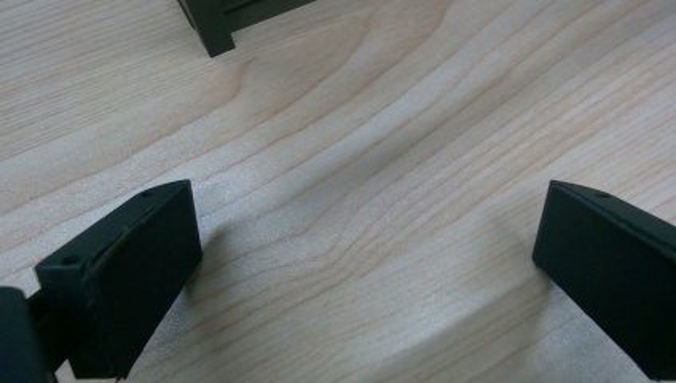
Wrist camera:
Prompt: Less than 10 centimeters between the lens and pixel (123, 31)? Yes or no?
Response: no

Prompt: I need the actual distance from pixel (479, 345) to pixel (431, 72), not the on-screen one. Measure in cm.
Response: 11.7 centimeters

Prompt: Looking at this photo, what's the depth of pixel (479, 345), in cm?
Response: 11.8 centimeters

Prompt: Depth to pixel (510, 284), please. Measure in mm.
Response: 125 millimeters

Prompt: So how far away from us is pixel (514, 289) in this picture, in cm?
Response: 12.5 centimeters

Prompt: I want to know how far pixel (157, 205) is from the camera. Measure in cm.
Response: 7.6 centimeters

